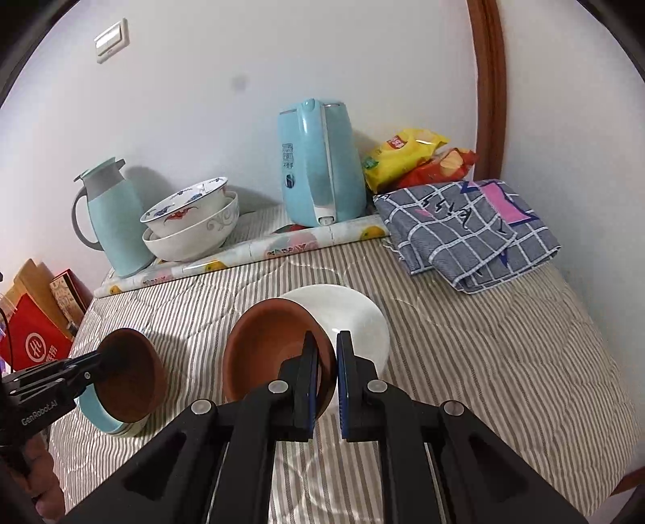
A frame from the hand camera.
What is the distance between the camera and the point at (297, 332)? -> 0.127 m
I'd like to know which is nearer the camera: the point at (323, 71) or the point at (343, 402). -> The point at (343, 402)
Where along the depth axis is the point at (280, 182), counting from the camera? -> 0.491 m
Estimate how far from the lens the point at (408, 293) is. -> 0.292 m
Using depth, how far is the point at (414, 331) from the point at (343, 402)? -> 0.199 m
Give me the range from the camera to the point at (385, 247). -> 0.360 m
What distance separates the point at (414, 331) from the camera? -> 0.252 m
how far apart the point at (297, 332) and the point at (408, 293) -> 0.202 m
